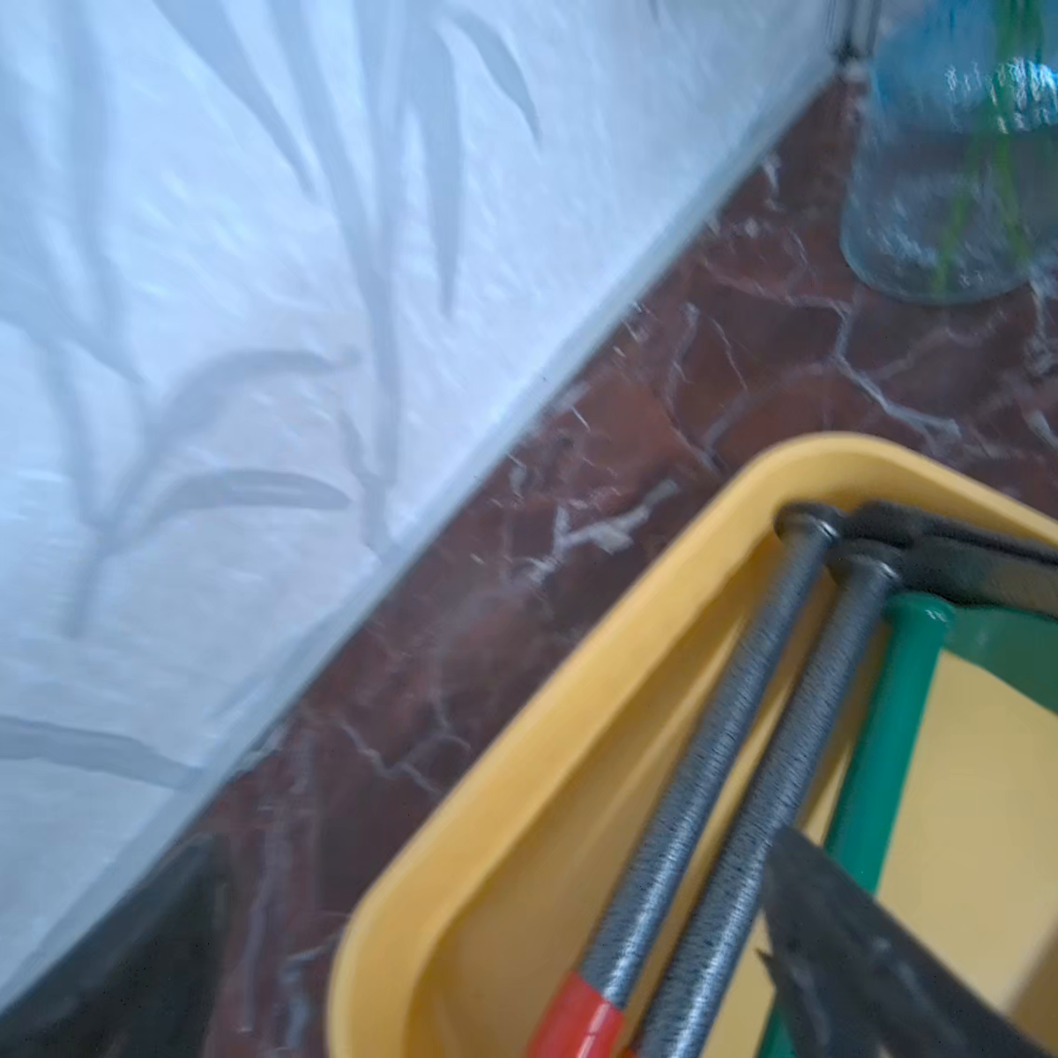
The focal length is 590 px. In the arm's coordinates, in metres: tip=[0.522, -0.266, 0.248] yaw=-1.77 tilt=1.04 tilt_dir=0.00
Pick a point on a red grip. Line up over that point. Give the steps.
Red grip: pixel (577, 1023)
Spot straight below the gripper: (633, 889)
Error right in the picture ≈ -0.023 m
Error up in the picture ≈ -0.039 m
Picture right, in the arm's axes = (cos(yaw), sin(yaw)) = (cos(-1.77), sin(-1.77)) = (-0.198, -0.980)
Picture up, in the arm's axes = (-sin(yaw), cos(yaw)) = (0.980, -0.198)
Move = error right · picture right + error up · picture up = -0.023 · (-0.198, -0.980) + (-0.039) · (0.980, -0.198) = (-0.034, 0.030) m
Target = tip + move = (0.522, -0.266) + (-0.034, 0.030) = (0.488, -0.236) m
Length of the move = √((-0.034)² + 0.030²) = 0.045 m
Lined up before moving (within 0.02 m)? 0.045 ≥ 0.02, so no
